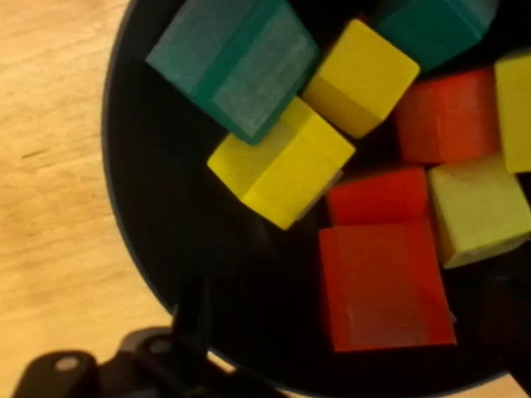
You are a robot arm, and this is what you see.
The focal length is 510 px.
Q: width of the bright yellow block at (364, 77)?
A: 2.8 cm
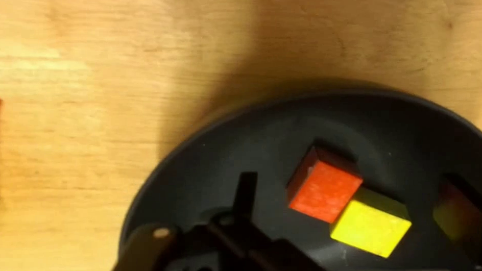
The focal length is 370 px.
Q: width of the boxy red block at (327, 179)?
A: 3.2 cm
